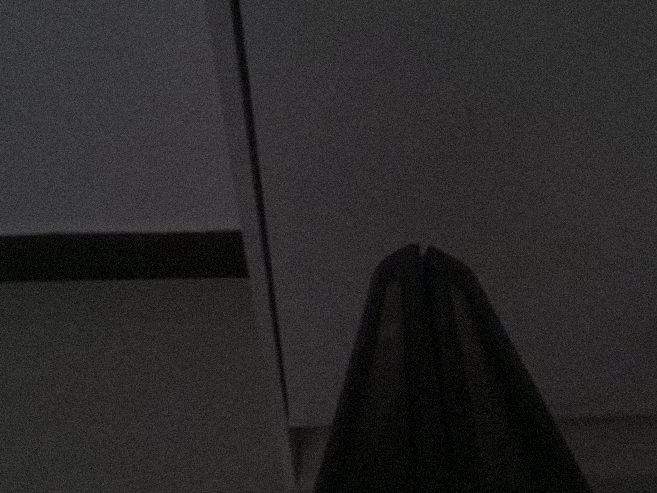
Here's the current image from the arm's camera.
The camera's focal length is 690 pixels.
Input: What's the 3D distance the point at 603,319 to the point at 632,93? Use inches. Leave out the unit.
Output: 6.1
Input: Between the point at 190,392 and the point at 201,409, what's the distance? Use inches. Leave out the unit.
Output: 0.8
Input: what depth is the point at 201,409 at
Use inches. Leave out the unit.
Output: 23.4
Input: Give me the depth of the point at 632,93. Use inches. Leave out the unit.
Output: 10.5
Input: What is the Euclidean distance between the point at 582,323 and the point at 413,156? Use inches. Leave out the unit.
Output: 6.5
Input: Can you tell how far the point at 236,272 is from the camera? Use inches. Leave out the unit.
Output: 26.1
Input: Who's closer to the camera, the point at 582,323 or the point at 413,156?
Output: point at 413,156
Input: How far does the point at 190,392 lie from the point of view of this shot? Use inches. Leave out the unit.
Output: 23.8
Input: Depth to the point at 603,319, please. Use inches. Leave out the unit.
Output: 14.9
